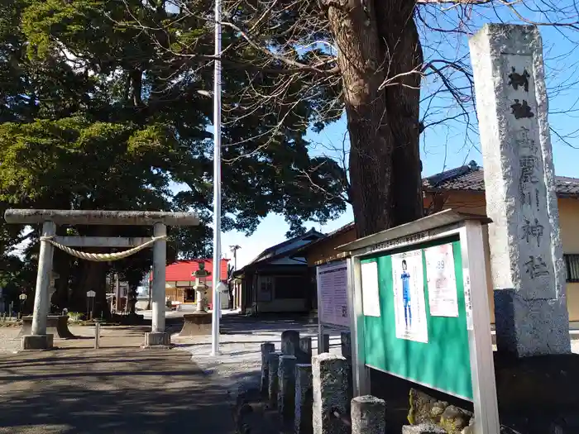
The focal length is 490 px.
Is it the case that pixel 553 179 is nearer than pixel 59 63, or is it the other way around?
pixel 553 179

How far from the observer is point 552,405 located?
14.1ft

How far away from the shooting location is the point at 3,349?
1391 cm

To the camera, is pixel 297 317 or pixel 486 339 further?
pixel 297 317

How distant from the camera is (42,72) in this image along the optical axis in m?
20.5

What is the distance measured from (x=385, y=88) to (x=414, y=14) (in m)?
1.61

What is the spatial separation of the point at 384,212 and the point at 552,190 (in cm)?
240

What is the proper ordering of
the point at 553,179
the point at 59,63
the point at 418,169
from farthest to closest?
the point at 59,63
the point at 418,169
the point at 553,179

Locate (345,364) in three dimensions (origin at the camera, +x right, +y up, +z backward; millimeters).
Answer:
(506, -1342, -4457)

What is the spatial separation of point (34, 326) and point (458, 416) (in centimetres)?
1263

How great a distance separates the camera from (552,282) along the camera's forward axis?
4914 millimetres

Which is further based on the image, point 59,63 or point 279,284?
point 279,284

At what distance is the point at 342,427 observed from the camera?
4297 mm

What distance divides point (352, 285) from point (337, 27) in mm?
4022

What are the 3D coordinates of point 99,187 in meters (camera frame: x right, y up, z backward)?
(-7.39, 1.16, -19.14)

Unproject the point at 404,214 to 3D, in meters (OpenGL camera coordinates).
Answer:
(1.69, 0.04, -7.20)

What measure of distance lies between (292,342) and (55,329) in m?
12.0

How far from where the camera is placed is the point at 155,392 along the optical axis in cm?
779

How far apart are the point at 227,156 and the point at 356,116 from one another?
48.8ft

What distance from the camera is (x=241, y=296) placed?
43969 mm

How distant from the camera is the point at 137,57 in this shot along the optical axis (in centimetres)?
1736

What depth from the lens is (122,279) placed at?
37.4 meters

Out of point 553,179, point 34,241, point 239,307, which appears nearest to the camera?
point 553,179
